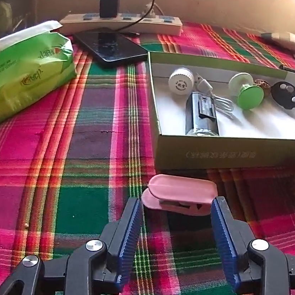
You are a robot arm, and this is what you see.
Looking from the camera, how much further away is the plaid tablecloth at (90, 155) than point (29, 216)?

42mm.

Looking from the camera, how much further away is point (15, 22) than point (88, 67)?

89mm.

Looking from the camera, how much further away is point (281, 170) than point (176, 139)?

30mm.

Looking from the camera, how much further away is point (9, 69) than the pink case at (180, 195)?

65mm.

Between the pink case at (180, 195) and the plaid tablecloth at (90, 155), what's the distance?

84mm.

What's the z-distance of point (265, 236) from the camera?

131mm.

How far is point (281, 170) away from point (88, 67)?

263mm.

